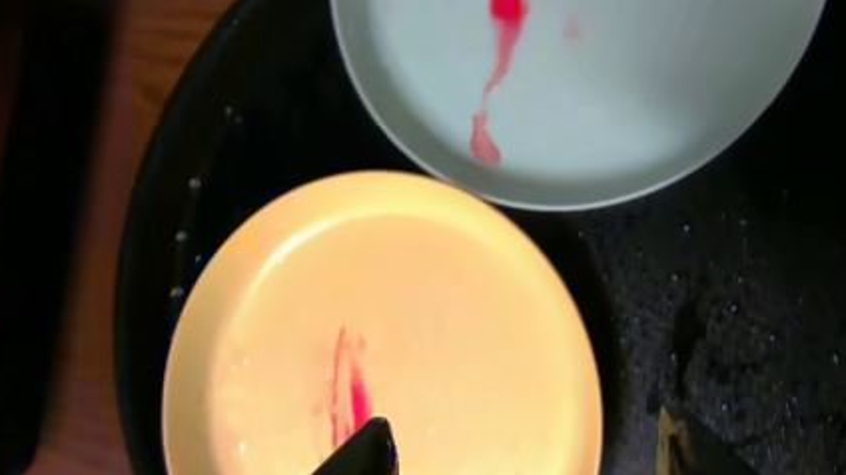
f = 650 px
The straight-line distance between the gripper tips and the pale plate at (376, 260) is 18.7cm.
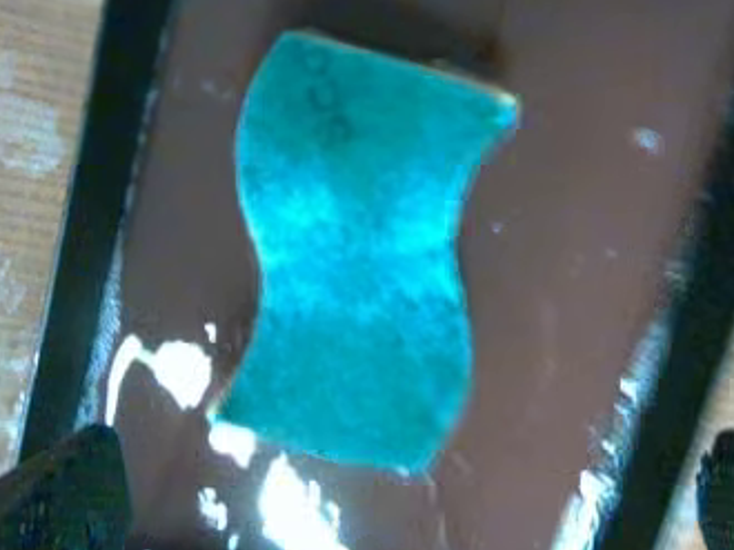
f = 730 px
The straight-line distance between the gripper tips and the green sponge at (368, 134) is 11.4cm.
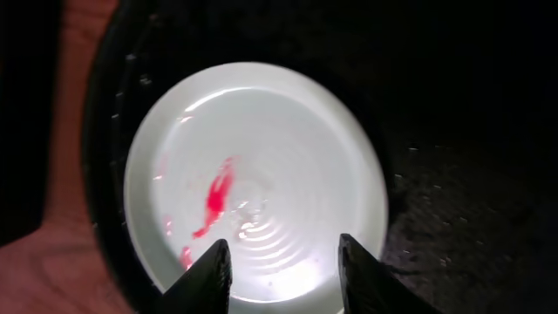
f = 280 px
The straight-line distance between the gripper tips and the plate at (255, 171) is 11.2cm.
